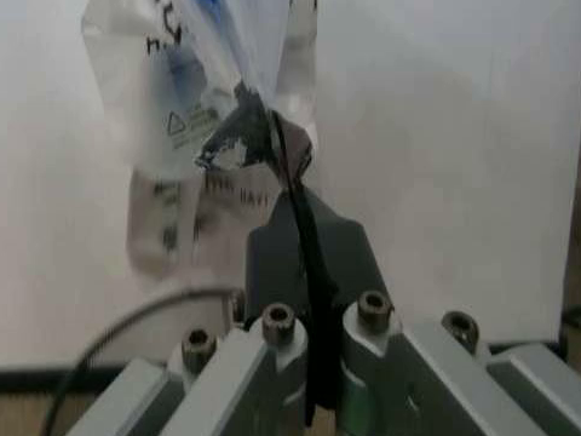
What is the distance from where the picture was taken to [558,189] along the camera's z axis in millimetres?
591

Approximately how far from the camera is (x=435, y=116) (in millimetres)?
568

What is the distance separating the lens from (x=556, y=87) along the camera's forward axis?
55.1 cm

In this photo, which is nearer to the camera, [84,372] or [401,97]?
[401,97]

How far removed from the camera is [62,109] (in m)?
0.588

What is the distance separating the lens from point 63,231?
649mm

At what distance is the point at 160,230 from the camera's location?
60.3 cm

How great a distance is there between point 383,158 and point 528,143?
0.196 metres

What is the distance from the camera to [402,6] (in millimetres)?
529

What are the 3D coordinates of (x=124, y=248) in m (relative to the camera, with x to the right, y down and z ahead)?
(-0.287, 0.040, 0.652)

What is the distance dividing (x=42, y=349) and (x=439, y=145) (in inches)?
29.89

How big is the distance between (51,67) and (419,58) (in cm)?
54.3

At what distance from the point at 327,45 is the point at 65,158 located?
435 millimetres

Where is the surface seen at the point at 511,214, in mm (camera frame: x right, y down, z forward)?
(322, -4, 605)

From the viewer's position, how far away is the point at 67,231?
648mm

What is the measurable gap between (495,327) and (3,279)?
0.866 metres

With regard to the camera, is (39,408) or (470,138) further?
(39,408)

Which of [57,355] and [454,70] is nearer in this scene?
[454,70]

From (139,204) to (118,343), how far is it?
237 mm

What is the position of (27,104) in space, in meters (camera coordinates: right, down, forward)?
(-0.422, -0.136, 0.588)

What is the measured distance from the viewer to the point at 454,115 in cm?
56.7
